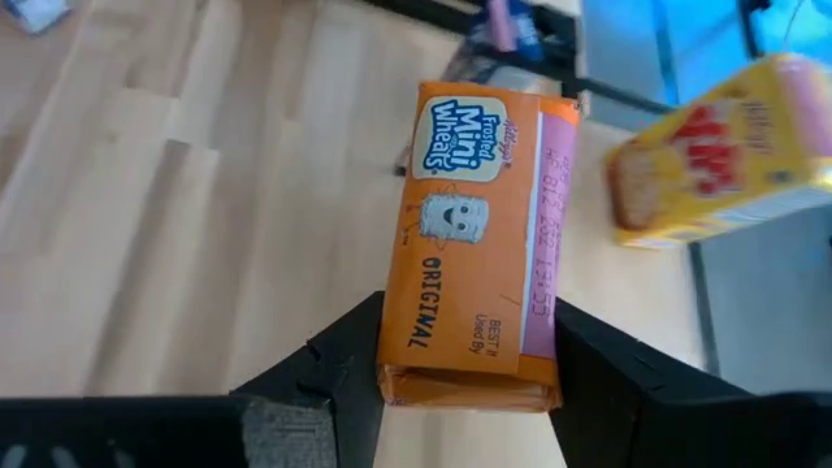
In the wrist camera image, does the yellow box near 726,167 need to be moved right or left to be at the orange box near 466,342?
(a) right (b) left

b

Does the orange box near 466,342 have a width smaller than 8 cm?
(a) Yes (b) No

a

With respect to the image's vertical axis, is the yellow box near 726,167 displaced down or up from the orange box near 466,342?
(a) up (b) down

a

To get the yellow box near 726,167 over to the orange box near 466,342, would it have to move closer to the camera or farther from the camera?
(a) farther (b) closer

b

